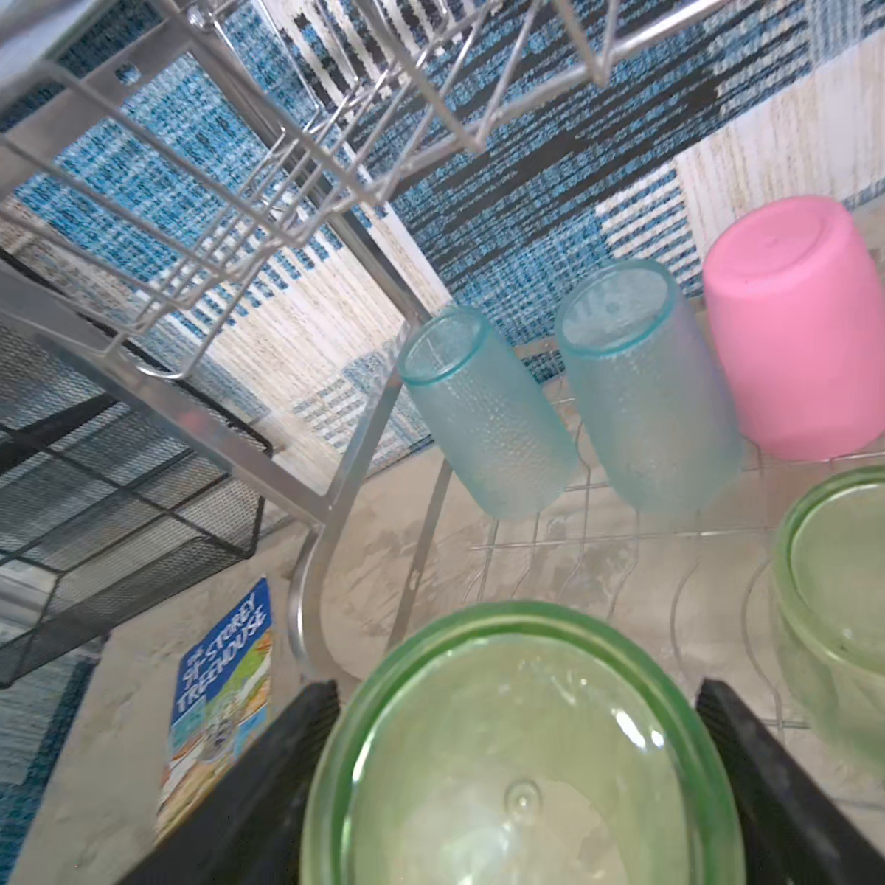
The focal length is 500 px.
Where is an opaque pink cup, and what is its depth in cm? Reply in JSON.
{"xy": [799, 321], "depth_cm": 20.6}
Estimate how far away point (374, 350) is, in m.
0.473
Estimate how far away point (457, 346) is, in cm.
26.9
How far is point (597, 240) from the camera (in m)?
0.433
